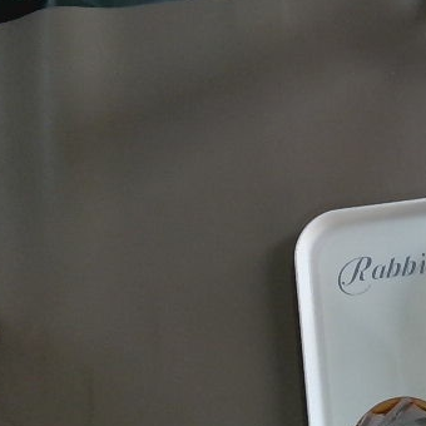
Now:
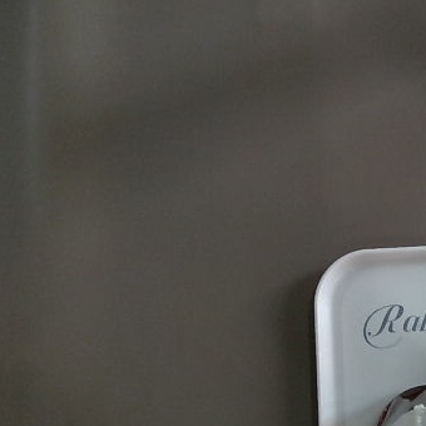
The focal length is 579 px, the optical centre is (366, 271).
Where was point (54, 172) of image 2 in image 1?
[66, 166]
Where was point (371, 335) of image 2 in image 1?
[345, 284]
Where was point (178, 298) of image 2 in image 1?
[177, 265]
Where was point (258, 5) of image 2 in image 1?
[234, 14]
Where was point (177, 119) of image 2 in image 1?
[169, 114]
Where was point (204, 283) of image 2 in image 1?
[199, 251]
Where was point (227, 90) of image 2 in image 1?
[211, 87]
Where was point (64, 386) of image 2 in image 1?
[81, 348]
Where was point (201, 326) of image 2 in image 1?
[198, 288]
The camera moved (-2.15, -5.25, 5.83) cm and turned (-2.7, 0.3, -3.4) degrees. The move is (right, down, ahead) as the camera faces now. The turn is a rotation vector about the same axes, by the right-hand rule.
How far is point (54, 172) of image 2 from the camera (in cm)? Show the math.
Same point in image 1: (66, 166)
Lens distortion: small
With the camera's turn undone = (66, 166) rotated by (2.7, -0.3, 3.4) degrees = (67, 119)
Shift in y = 119 - 172 = -53 px
Pixels from centre = 119 - 271 = -152 px
Depth = (focal length * move down - pixels from centre * move ahead) / shift = (579 * (-5.25) - (-152) * 5.83) / (-53) = (-3039.75 - (-886.16)) / (-53) = -2153.59 / (-53) = 40.6 cm
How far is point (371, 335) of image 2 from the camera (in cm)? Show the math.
Same point in image 1: (345, 284)
Lens distortion: small
With the camera's turn undone = (345, 284) rotated by (2.7, -0.3, 3.4) degrees = (342, 255)
Shift in y = 255 - 335 = -80 px
Pixels from centre = 255 - 271 = -16 px
Depth = (focal length * move down - pixels from centre * move ahead) / shift = (579 * (-5.25) - (-16) * 5.83) / (-80) = (-3039.75 - (-93.28)) / (-80) = -2946.47 / (-80) = 36.8 cm
